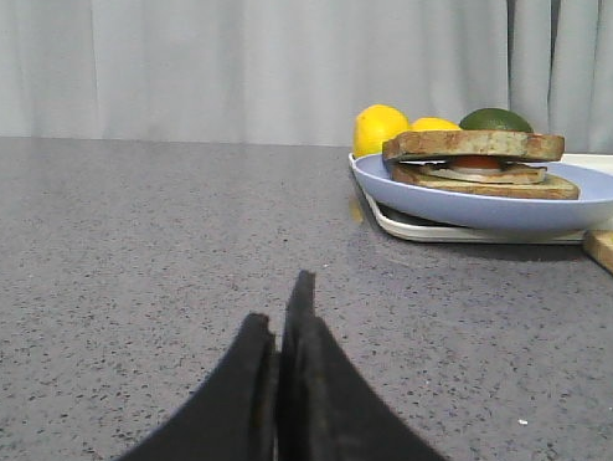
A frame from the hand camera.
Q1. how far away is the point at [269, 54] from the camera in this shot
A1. 29.5 in

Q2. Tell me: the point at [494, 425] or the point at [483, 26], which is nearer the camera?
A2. the point at [494, 425]

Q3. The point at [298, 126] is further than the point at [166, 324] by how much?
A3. 17.7 in

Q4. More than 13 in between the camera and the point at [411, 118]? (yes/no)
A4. yes

